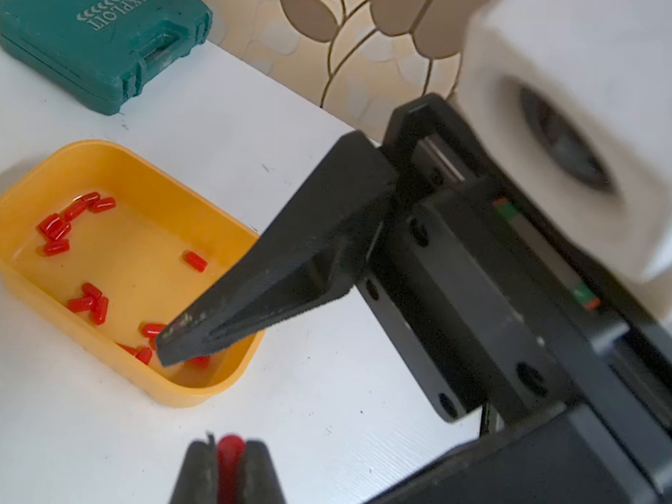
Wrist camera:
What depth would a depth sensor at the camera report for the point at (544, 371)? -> Approximately 4.8 in.
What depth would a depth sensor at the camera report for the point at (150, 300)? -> Approximately 16.8 in.
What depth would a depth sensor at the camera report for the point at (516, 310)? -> Approximately 4.8 in.
